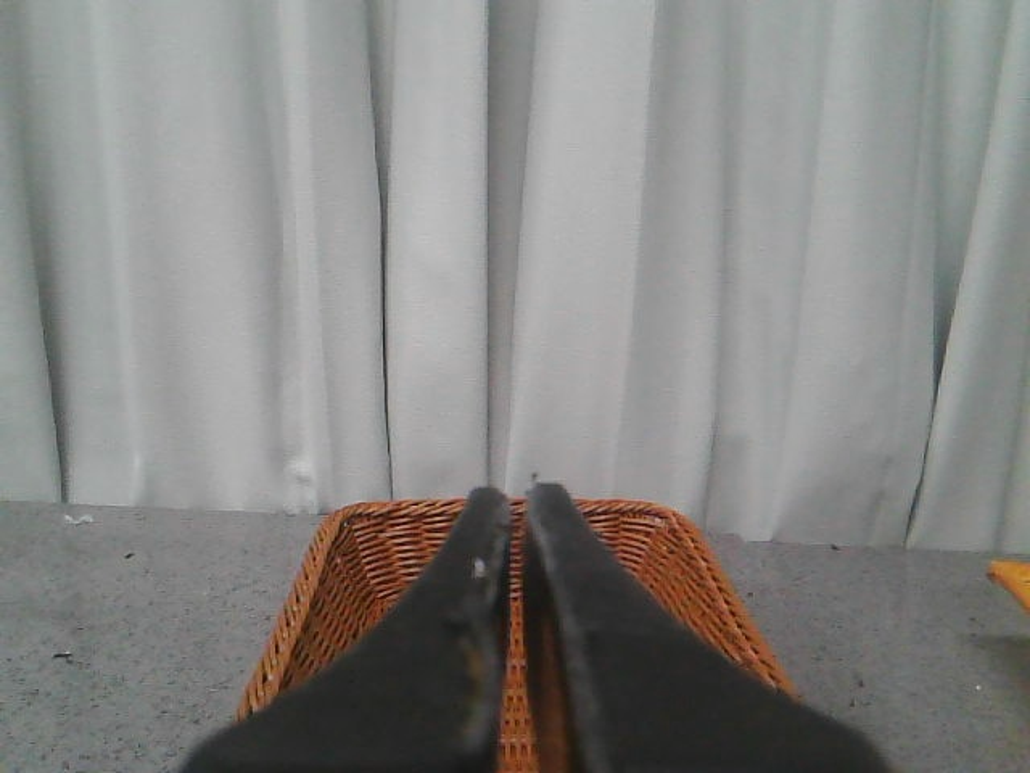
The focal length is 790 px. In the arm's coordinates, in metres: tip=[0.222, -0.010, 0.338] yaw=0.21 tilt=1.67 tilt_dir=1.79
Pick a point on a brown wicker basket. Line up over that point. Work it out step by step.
Brown wicker basket: at (370, 548)
Where the gripper would land: below the image
Offset right in the image ~ -0.074 m
Offset up in the image ~ 0.375 m
Image right, in the arm's axes = (cos(yaw), sin(yaw)) = (cos(0.21), sin(0.21)) = (0.978, 0.208)
Image up, in the arm's axes = (-sin(yaw), cos(yaw)) = (-0.208, 0.978)
Move = offset right * image right + offset up * image up = -0.074 * (0.978, 0.208) + 0.375 * (-0.208, 0.978) = (-0.150, 0.351) m
New position = tip + move = (0.222, -0.010) + (-0.150, 0.351) = (0.072, 0.341) m
Distance to move = sqrt((-0.150)**2 + 0.351**2) = 0.382 m
Lined up already (within 0.02 m)? 0.382 >= 0.02, so no
